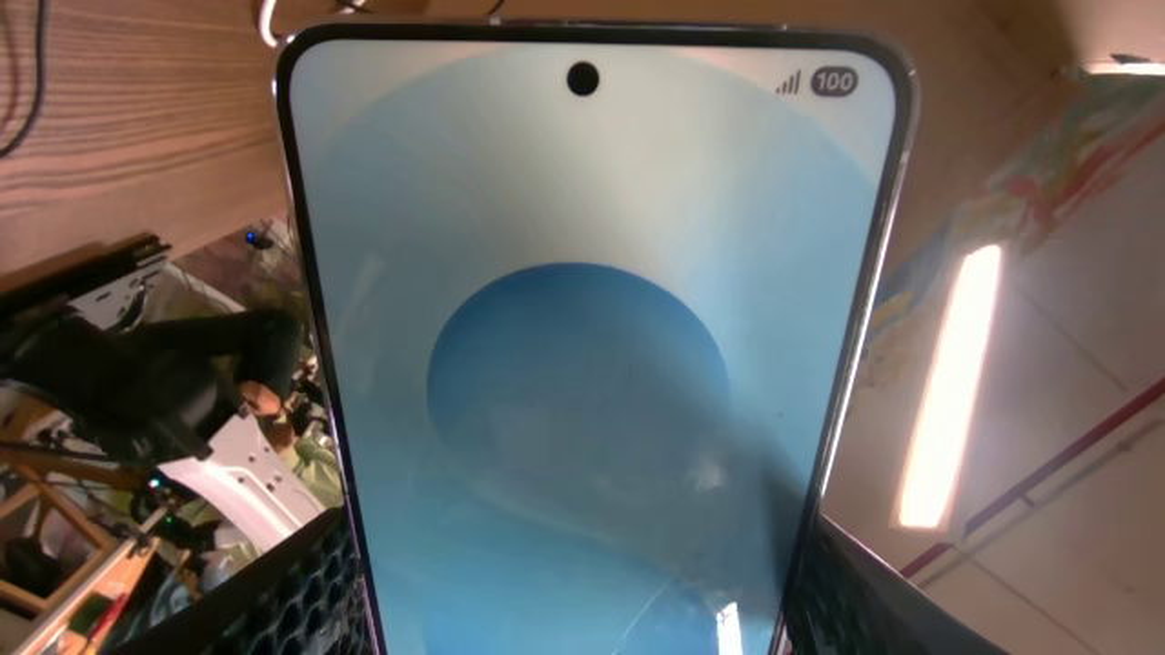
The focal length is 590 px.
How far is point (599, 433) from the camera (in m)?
0.079
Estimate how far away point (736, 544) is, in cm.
8.5
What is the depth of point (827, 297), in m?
0.070
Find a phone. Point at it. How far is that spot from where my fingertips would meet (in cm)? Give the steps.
Where the fingertips would meet: at (577, 537), depth ≈ 9.5 cm
Phone: at (596, 193), depth ≈ 6.6 cm
Ahead = object depth - fingertip depth = 6.6 - 9.5 = -2.9 cm
Right of the fingertips ≈ 0.2 cm
Down from the fingertips ≈ -4.9 cm
Distance = sqrt(ahead^2 + right^2 + down^2) = sqrt((-2.9)^2 + 0.2^2 + (-4.9)^2) = 5.7 cm
